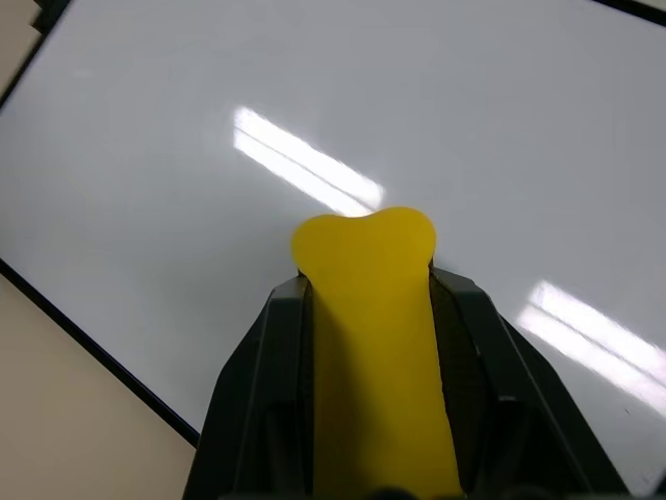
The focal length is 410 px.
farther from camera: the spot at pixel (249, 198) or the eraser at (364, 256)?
The spot at pixel (249, 198).
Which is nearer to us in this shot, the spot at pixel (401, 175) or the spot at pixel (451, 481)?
The spot at pixel (451, 481).
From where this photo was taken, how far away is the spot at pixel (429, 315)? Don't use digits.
Nine centimetres.
